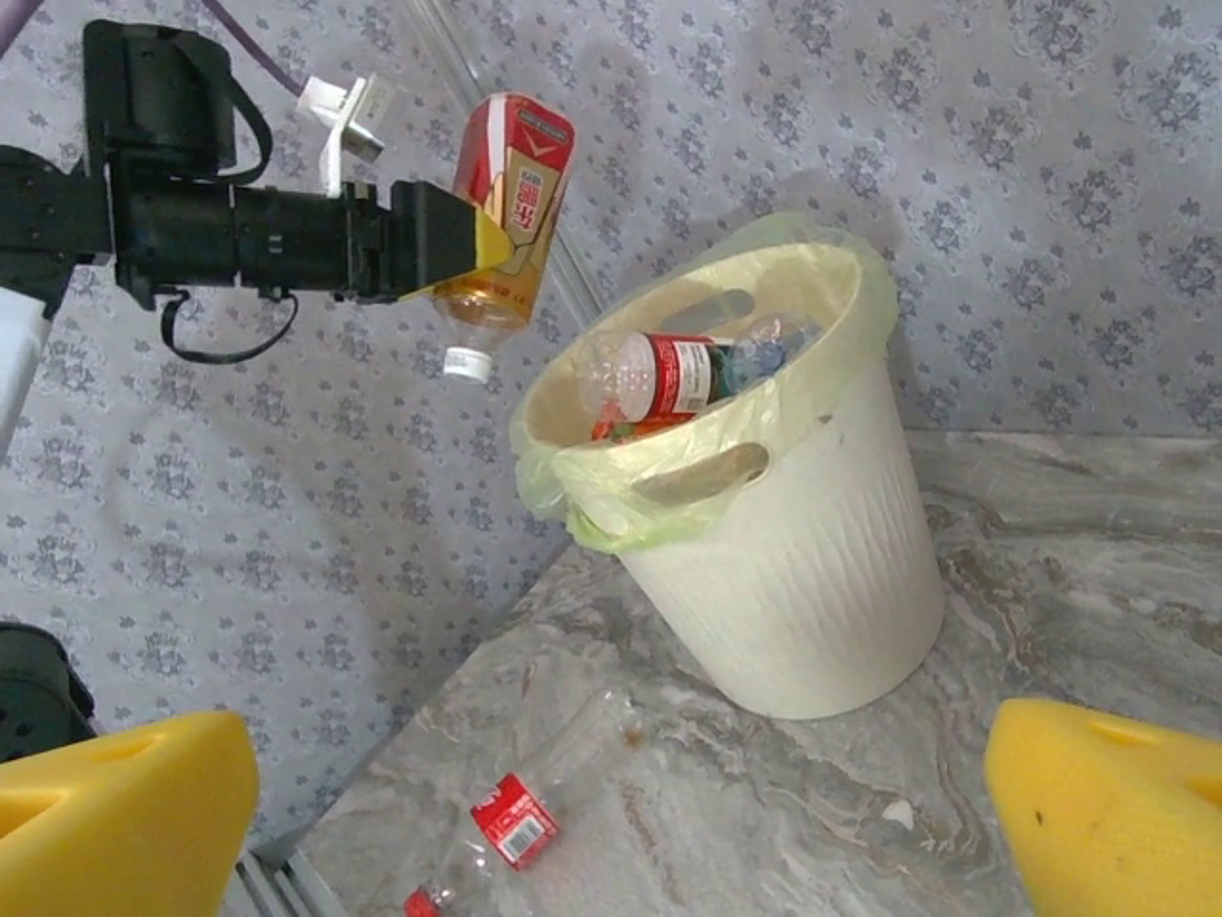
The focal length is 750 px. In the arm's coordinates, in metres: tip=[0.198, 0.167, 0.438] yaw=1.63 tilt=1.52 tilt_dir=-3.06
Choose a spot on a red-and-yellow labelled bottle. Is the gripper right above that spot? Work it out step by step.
Red-and-yellow labelled bottle: pixel (512, 182)
Spot straight below the gripper: below the picture
Offset right in the picture: about -0.053 m
Offset up in the picture: about 0.430 m
Picture right, in the arm's axes = (cos(yaw), sin(yaw)) = (cos(1.63), sin(1.63)) = (-0.059, 0.998)
Picture up, in the arm's axes = (-sin(yaw), cos(yaw)) = (-0.998, -0.059)
Move = offset right * picture right + offset up * picture up = -0.053 * (-0.059, 0.998) + 0.430 * (-0.998, -0.059) = (-0.426, -0.078) m
Goal = tip + move = (0.198, 0.167) + (-0.426, -0.078) = (-0.228, 0.089) m
Distance to move = sqrt((-0.426)^2 + (-0.078)^2) = 0.433 m
Lined up (within 0.02 m)? 0.433 >= 0.02, so no
